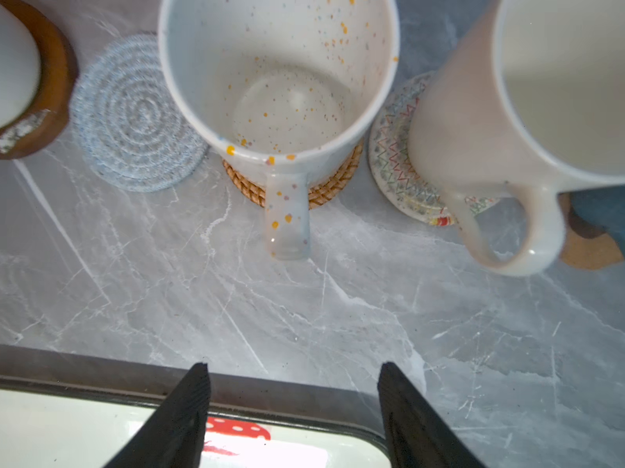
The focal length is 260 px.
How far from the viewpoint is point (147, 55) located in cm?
18.3

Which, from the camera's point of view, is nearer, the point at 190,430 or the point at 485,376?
the point at 190,430

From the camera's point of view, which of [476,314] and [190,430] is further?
[476,314]

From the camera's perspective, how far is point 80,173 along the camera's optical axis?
18.7 centimetres

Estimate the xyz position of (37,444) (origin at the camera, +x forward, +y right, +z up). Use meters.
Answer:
(0.181, -0.197, -0.141)

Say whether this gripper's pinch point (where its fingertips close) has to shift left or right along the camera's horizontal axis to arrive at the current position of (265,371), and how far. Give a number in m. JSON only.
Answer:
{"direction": "left", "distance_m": 0.028}

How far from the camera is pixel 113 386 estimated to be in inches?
7.36

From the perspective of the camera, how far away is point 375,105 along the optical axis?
9.7 cm

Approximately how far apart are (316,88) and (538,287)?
21.1 cm

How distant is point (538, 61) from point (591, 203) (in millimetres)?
106

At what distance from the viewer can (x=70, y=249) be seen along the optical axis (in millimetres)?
186

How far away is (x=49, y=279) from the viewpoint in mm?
185

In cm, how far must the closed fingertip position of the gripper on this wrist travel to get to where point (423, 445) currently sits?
4.4

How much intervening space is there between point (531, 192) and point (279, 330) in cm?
16.2

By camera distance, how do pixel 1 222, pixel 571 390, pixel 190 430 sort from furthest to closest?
1. pixel 571 390
2. pixel 1 222
3. pixel 190 430

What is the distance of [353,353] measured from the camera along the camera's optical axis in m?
0.197

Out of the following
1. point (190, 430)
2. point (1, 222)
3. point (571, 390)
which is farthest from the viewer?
point (571, 390)

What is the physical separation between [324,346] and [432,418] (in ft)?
0.430

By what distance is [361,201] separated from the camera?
198 mm

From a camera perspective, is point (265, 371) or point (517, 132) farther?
point (265, 371)

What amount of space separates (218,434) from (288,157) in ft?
0.634

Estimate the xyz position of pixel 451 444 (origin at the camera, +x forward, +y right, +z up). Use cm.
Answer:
(6.3, 3.2, -4.5)

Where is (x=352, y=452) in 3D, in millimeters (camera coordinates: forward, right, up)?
(186, 27, -140)

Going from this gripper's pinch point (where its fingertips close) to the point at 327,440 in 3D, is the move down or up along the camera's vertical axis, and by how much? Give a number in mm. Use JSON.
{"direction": "down", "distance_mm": 84}

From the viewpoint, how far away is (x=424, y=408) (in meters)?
0.073

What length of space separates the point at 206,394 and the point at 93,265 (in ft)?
0.531

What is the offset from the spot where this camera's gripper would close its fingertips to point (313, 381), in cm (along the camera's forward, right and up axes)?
(9.9, 0.7, -5.2)
